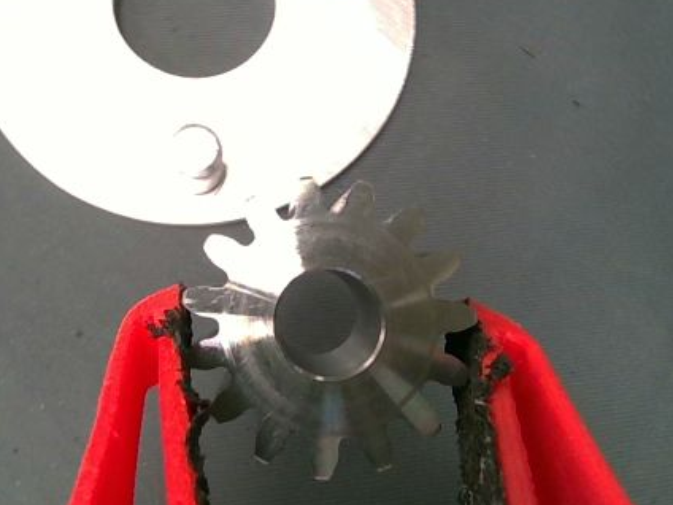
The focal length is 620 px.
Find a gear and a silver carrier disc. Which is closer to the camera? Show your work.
Gear: pixel (335, 394), depth ~ 7.9 cm
Silver carrier disc: pixel (145, 142), depth ~ 17.7 cm
Comparison: 7.9 < 17.7
Closer to the camera: gear
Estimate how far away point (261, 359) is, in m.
0.081
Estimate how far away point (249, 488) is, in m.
0.164
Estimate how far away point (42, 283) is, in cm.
17.2
